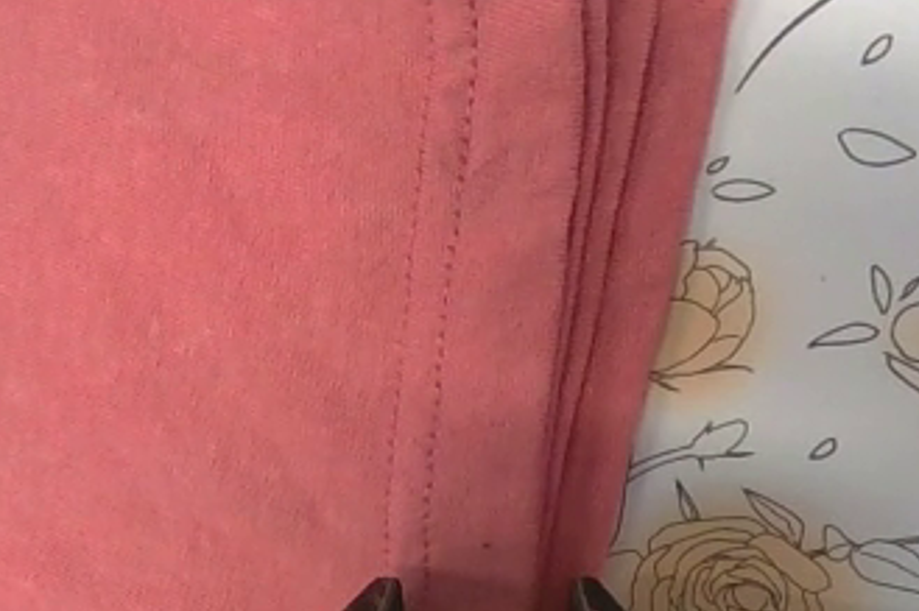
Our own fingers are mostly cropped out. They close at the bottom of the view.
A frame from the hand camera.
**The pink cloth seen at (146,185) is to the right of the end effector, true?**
No.

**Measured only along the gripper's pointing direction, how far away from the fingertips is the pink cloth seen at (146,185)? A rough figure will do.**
Around 0.05 m forward.

